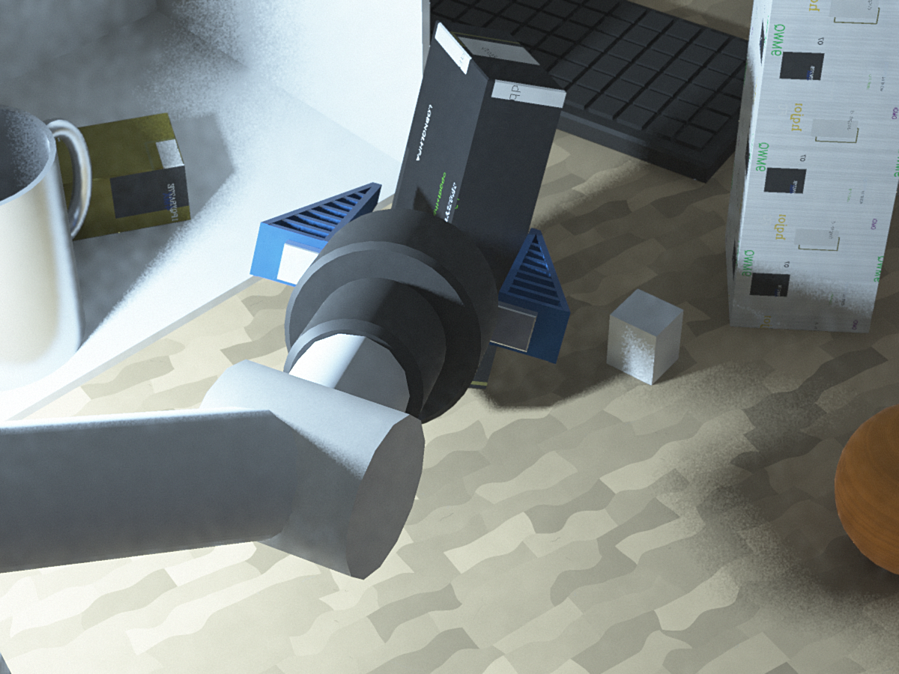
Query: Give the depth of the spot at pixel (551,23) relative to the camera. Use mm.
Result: Around 1172 millimeters.
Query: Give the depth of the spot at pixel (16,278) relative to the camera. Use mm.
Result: Around 905 millimeters.
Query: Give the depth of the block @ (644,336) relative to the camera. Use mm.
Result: Around 939 millimeters.
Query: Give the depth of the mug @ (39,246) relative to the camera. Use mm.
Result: Around 906 millimeters.
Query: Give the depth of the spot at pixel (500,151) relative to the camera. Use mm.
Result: Around 862 millimeters.
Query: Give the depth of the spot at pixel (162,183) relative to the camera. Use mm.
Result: Around 1023 millimeters.
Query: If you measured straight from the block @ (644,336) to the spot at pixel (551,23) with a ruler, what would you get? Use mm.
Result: Around 305 millimeters.
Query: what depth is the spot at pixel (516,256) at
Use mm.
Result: Around 888 millimeters.
